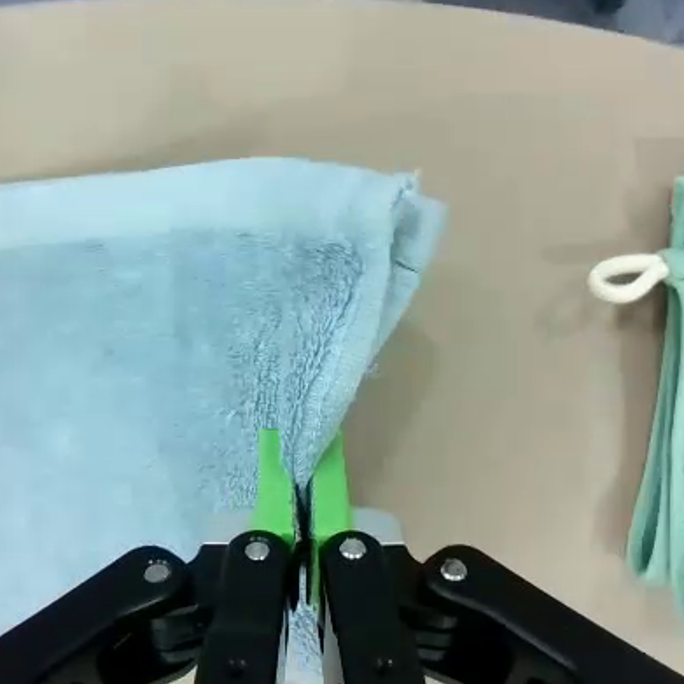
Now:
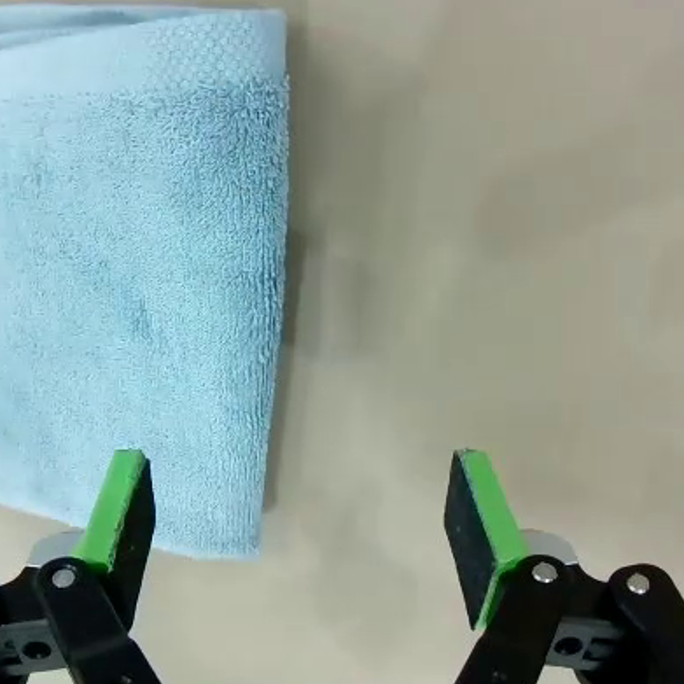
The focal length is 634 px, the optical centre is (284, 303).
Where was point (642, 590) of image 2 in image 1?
on the gripper
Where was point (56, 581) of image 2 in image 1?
on the gripper
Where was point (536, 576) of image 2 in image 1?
on the gripper
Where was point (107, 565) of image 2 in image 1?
on the gripper
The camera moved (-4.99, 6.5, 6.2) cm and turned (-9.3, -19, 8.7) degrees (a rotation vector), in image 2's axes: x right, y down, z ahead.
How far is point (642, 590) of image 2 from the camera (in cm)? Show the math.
Same point in image 1: it moves with the camera, so can't triangulate
Depth by eye ~ 8.3 cm
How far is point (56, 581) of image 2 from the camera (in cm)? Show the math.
Same point in image 1: it moves with the camera, so can't triangulate
Depth by eye ~ 9.6 cm
